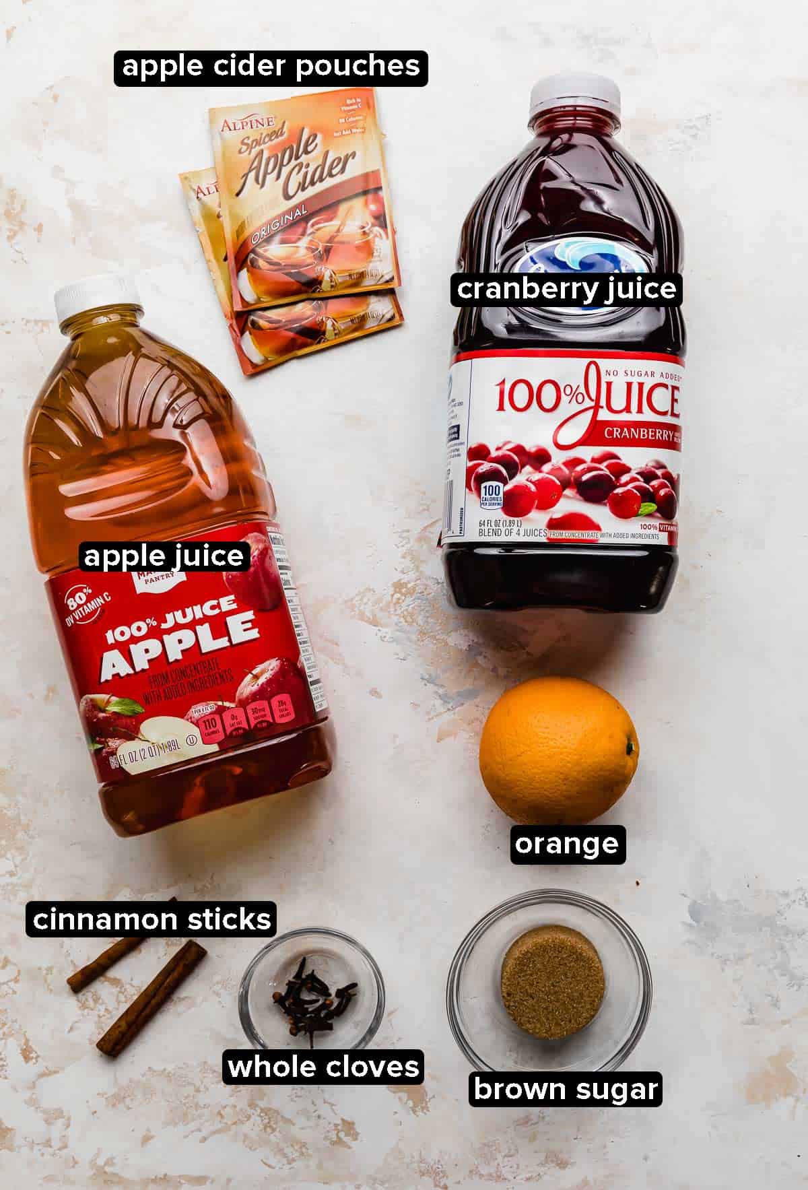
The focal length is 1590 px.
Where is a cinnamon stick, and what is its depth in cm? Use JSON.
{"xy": [151, 999], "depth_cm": 81.2}
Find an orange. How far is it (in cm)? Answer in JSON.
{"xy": [557, 751], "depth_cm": 75.2}
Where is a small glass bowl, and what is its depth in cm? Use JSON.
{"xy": [491, 1015], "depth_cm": 79.5}
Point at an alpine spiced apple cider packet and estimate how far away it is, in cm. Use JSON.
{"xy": [304, 199], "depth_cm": 82.4}
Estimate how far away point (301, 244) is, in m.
0.823
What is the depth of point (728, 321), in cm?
83.1
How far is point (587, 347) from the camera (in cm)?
76.5
